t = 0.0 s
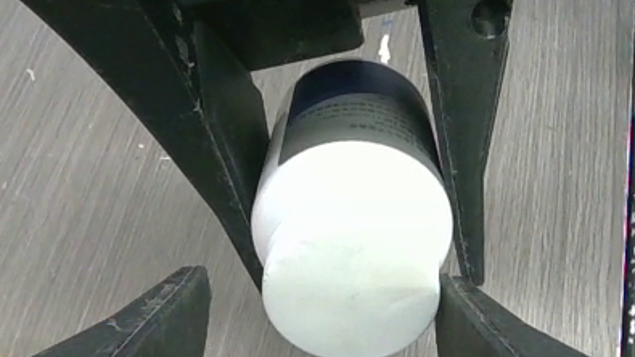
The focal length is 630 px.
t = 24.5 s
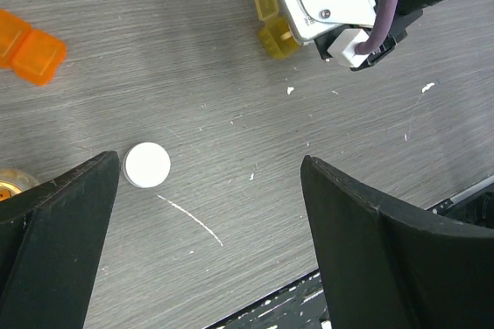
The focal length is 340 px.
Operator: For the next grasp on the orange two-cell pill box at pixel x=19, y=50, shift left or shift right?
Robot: left
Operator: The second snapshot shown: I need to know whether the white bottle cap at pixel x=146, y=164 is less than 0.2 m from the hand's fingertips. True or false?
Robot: true
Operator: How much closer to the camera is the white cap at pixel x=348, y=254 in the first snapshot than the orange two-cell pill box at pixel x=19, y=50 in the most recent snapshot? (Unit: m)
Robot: 0.125
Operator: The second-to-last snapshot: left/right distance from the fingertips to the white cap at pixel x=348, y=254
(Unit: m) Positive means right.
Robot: +0.006
